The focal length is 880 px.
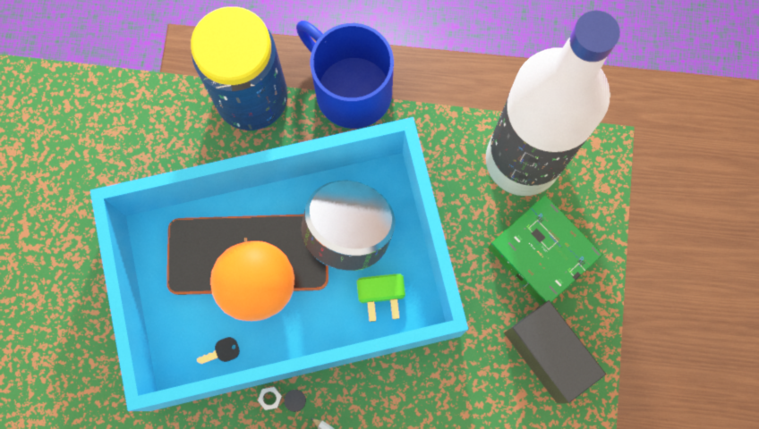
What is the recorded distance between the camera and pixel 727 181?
34.35 inches

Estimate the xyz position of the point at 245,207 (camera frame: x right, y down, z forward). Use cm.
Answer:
(-13.1, -0.7, 86.2)

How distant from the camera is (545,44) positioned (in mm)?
1578

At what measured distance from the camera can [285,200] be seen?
86.3cm

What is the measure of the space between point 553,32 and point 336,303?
92.0cm

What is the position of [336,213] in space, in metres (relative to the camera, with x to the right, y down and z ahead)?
(-0.039, -0.001, 0.808)

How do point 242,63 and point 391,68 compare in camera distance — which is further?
point 391,68

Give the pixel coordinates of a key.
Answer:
[222, 351]

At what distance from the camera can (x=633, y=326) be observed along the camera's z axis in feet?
2.758

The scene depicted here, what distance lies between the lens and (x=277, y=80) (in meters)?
0.810

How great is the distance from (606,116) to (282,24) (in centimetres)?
84.2

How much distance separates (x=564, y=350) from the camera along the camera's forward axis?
779mm

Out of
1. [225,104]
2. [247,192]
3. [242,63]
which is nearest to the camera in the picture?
[242,63]

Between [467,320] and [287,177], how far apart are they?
0.224 meters

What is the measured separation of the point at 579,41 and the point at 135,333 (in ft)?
1.532

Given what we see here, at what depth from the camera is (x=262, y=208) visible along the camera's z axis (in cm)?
86.2

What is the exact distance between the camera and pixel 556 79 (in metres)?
0.646

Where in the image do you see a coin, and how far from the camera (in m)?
[294, 400], 0.822 m

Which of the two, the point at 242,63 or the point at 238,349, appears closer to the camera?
the point at 242,63
